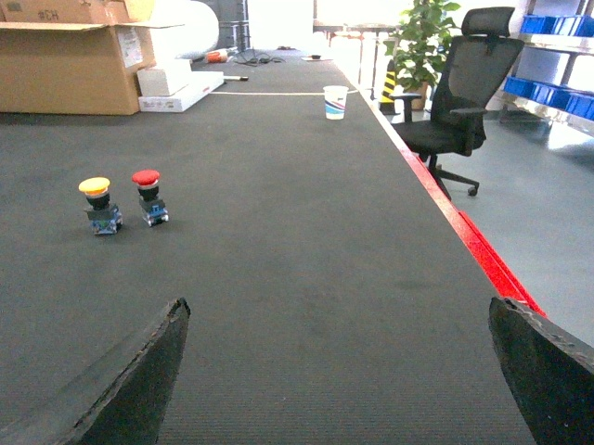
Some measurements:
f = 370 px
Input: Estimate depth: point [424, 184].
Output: 28.9 in
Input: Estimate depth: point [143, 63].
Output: 46.9 in
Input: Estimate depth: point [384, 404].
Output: 12.8 in
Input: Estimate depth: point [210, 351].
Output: 14.5 in
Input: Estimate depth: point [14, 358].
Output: 14.2 in
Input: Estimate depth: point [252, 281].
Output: 18.2 in
